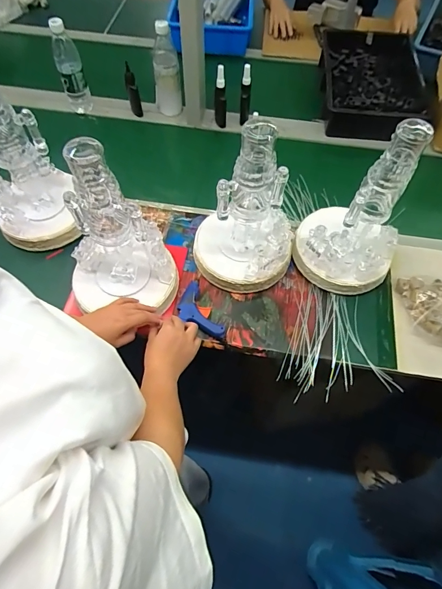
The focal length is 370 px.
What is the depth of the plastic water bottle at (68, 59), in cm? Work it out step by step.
Edges: (53, 17), (85, 113)
Actual size ≈ 27.2 cm
Size in pixels = √((85 - 53)² + (113 - 17)²) = 101 px
Distance from the camera = focal length · actual size / size in pixels = 370 · 27.2 / 101 = 99.6 cm
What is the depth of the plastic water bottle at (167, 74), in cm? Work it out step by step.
Edges: (162, 19), (170, 116)
Actual size ≈ 26.6 cm
Size in pixels = √((170 - 162)² + (116 - 19)²) = 97 px
Distance from the camera = focal length · actual size / size in pixels = 370 · 26.6 / 97 = 101.5 cm
